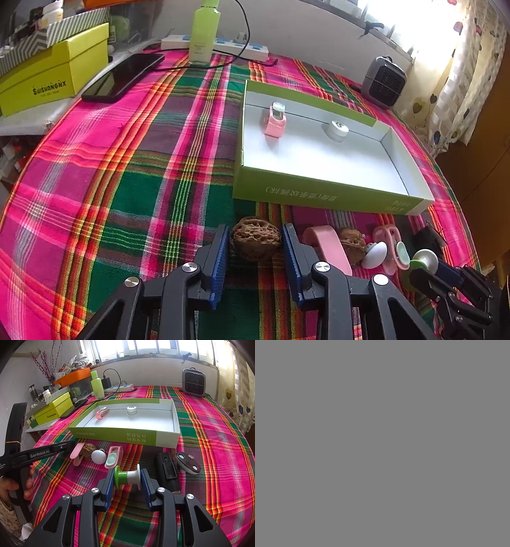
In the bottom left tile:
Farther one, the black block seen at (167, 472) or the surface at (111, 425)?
the surface at (111, 425)
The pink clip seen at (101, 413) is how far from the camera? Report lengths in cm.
26.6 centimeters
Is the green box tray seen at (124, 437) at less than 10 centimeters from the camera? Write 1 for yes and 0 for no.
0
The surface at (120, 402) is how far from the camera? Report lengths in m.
0.276 meters
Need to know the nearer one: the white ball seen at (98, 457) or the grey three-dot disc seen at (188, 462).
the grey three-dot disc
